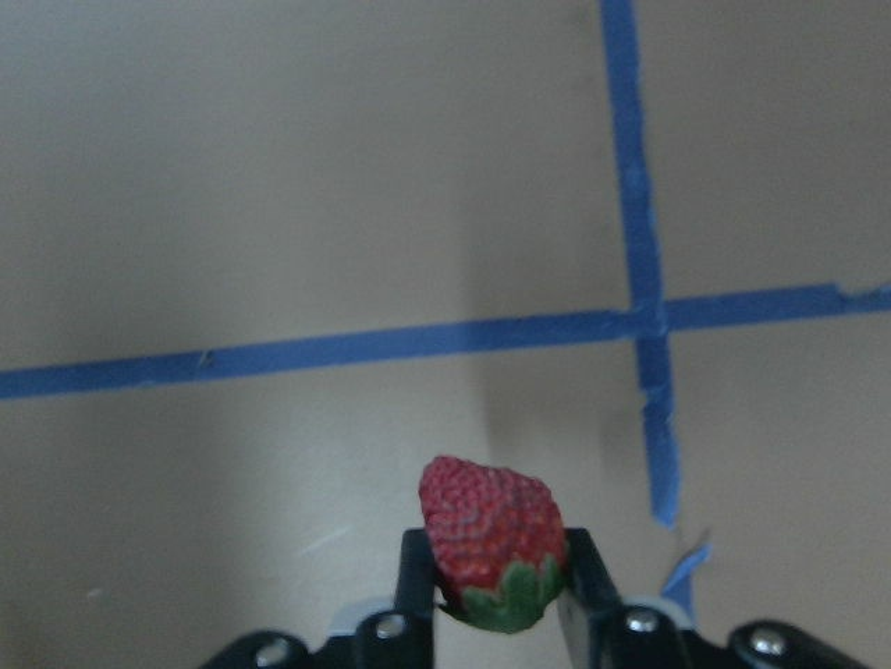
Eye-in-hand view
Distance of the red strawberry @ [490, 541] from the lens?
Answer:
~0.136m
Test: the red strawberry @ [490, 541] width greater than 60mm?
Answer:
No
